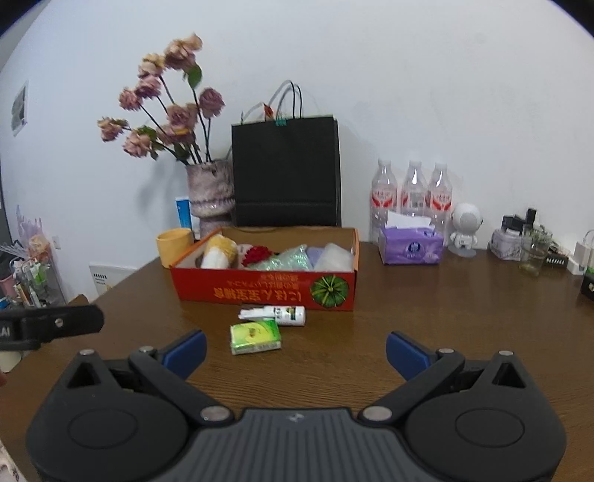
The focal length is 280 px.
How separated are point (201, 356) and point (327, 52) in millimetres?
751

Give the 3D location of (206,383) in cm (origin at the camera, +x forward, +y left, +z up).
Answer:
(30.4, 11.1, -14.2)

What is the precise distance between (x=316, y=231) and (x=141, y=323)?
41.4 centimetres

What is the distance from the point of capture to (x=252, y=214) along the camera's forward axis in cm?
66.9

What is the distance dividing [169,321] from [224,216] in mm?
378

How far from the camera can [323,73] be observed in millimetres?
584

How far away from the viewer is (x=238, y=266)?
1.799 ft

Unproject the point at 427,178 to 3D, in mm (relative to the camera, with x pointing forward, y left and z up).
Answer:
(627, -332, 229)

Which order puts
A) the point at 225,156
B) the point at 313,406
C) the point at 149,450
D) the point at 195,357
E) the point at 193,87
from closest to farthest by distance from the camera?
1. the point at 149,450
2. the point at 195,357
3. the point at 313,406
4. the point at 193,87
5. the point at 225,156

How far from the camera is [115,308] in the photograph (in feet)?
1.539

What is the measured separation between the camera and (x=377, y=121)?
1.997 ft

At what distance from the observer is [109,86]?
72.0 centimetres

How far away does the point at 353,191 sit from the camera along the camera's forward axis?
0.703 metres

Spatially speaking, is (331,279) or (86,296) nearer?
(331,279)

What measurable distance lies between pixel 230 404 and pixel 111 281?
1.186 m

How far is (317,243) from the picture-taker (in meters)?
0.630

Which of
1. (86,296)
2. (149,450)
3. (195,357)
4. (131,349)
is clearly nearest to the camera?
(149,450)

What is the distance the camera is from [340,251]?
0.513 m

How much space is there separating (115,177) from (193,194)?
1.699ft

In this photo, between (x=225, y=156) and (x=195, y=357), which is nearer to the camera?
(x=195, y=357)

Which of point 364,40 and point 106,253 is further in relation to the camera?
point 106,253

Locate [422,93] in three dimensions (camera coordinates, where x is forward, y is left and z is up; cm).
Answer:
(54.1, -31.5, 44.0)

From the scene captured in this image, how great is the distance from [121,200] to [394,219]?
989mm
